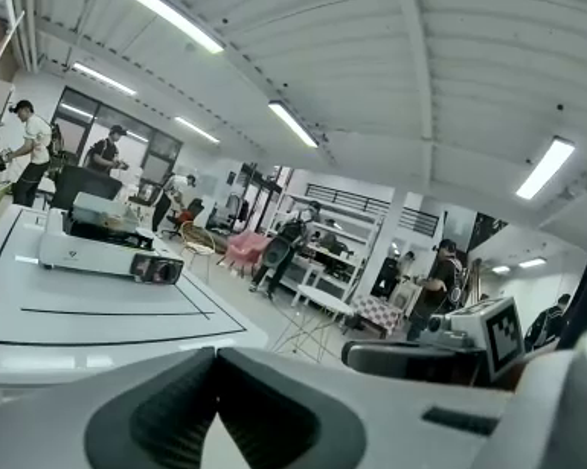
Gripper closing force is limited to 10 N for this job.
Could you estimate how far the spot at 104,255 is from the camera? Use m.
=> 0.35
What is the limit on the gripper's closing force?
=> The closing force is limited to 10 N.
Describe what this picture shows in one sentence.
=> A wide-angle view over a gripper shows a bright white workshop-like room where several people stand among tables, chairs and shelves, with devices on the nearby surfaces.
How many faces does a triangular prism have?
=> Five faces
Where along the depth axis is the point at 313,334, counting from the camera? Use m.
=> 2.79
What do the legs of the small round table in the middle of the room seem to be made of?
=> They seem to be made of thin metal wire or rods.
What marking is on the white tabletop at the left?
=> Black lines
From this vantage point, how far off is the point at 401,72? Use m.
=> 1.99
